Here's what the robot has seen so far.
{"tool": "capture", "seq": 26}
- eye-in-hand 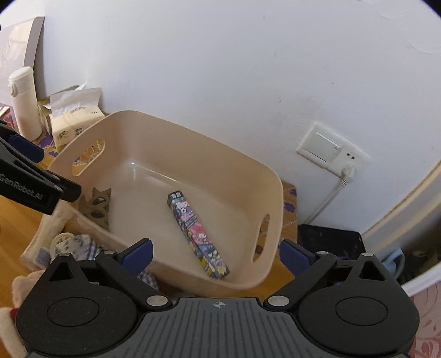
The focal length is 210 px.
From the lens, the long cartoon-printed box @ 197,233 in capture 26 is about 307 mm away.
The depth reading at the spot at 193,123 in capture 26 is 445 mm.
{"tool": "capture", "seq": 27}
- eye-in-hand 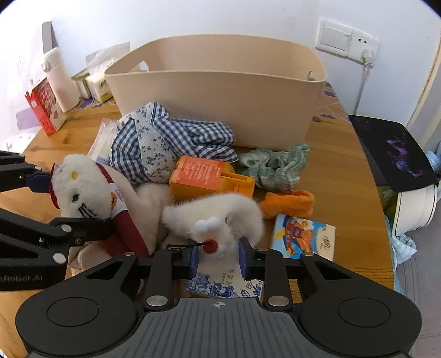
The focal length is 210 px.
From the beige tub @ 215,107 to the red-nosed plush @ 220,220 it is 136 mm.
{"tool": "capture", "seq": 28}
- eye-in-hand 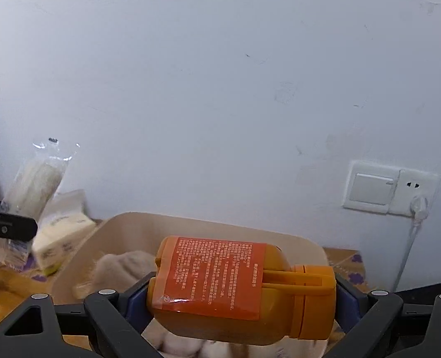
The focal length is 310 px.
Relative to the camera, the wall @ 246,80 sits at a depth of 450 mm.
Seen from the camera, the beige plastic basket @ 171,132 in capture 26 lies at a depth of 320 mm.
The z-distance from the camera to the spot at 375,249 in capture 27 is 187 mm.
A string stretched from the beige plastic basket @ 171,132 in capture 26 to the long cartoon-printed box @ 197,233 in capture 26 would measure 166 mm.
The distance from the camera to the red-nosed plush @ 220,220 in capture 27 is 143 mm.
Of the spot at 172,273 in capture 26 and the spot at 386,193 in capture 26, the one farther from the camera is the spot at 386,193 in capture 26.
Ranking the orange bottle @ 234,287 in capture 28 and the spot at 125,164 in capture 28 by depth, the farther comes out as the spot at 125,164 in capture 28.
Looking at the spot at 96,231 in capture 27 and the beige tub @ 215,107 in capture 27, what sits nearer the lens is the spot at 96,231 in capture 27.
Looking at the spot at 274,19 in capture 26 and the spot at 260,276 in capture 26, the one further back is the spot at 274,19 in capture 26.
